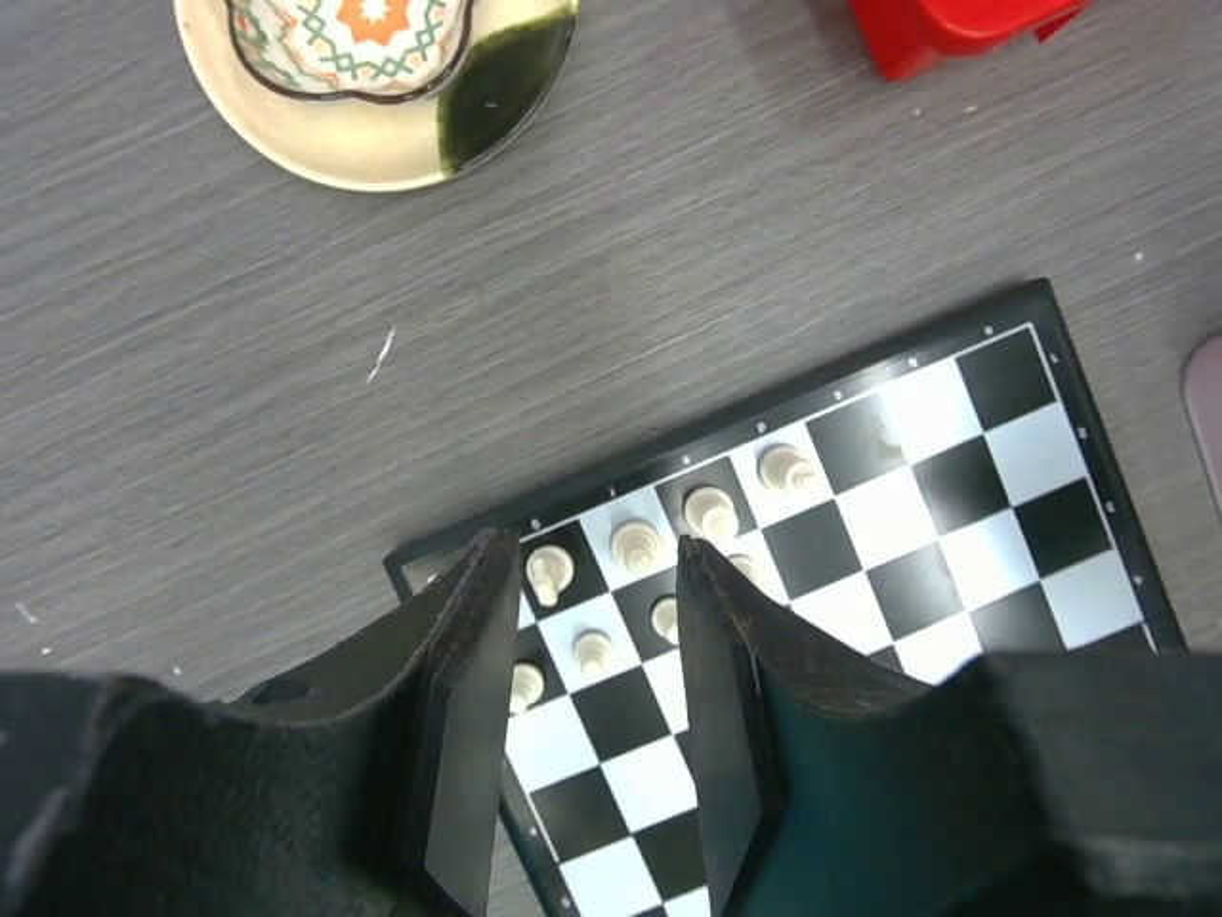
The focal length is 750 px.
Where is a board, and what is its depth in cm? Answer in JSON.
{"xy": [961, 526], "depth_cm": 29.1}
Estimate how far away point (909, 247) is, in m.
0.30
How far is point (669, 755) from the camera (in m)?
0.30
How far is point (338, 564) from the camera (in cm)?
30.9
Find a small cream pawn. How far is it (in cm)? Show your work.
Location: (711, 514)
Edges: (684, 514), (736, 514)
Apparent size = 736 − 684 = 52 px
Actual size ≈ 1.9 cm
Depth = focal length × actual size / apparent size = 750 × 1.9 / 52 = 27.4 cm
